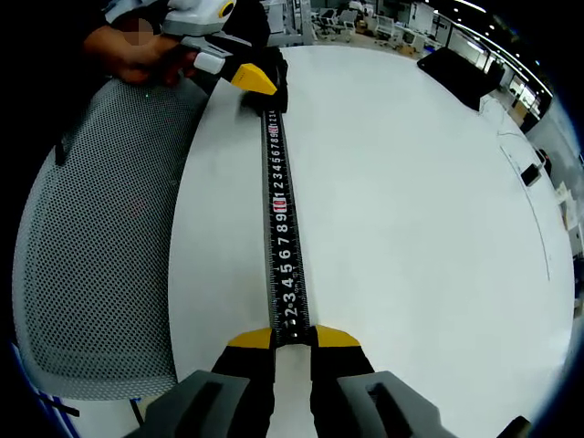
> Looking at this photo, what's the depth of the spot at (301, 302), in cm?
roughly 11.3cm
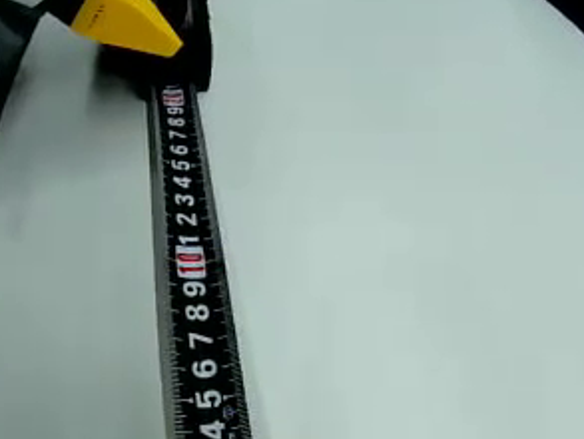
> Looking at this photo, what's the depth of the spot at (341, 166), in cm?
roughly 19.1cm
